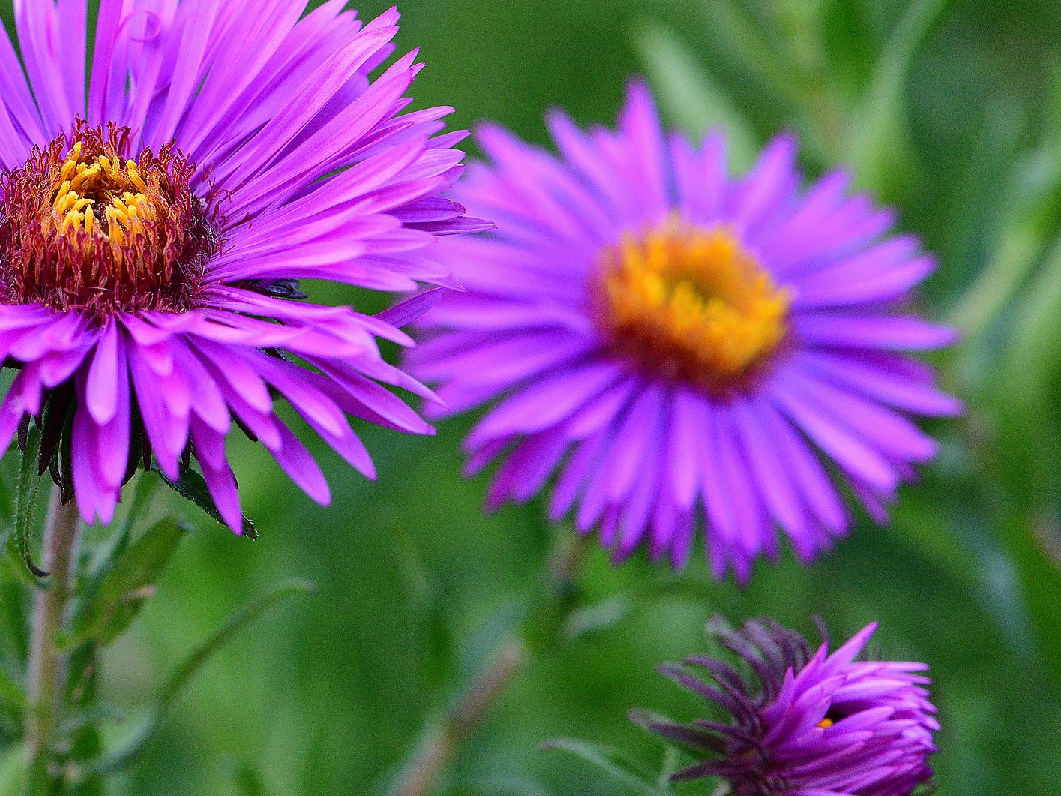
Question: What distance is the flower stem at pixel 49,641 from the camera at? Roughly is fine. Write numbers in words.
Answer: Four inches

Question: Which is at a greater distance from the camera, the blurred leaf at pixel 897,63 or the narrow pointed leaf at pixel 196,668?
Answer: The blurred leaf

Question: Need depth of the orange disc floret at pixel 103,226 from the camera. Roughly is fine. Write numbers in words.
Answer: Five inches

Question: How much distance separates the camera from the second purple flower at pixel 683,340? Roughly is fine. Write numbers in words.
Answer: Six inches

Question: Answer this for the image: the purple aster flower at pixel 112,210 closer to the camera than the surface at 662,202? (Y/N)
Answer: Y

